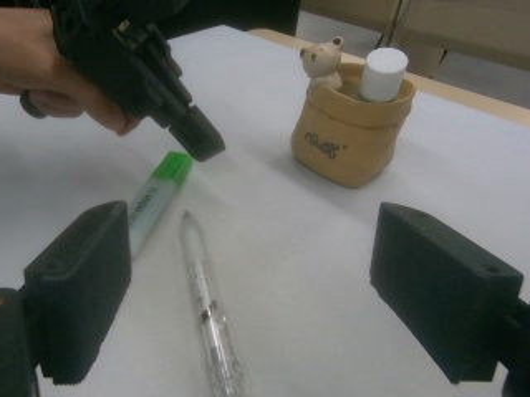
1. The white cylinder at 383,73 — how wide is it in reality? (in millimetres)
It's about 25 millimetres across.
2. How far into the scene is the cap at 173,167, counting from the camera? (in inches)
Maybe 11.8 inches.
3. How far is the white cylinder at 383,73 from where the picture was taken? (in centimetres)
23.0 centimetres from the camera.
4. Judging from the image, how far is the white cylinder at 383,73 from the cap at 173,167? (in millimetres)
That's roughly 169 millimetres.
